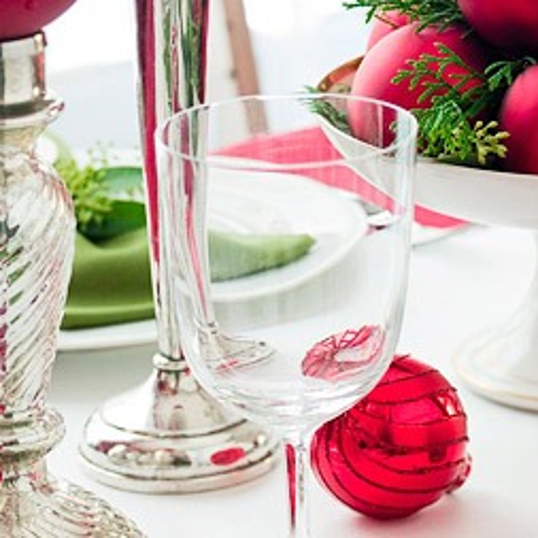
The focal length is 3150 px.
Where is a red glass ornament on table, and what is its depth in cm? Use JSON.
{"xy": [396, 443], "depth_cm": 148.4}
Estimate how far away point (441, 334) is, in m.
1.73
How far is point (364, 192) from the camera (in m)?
1.34
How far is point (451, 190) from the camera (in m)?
1.55
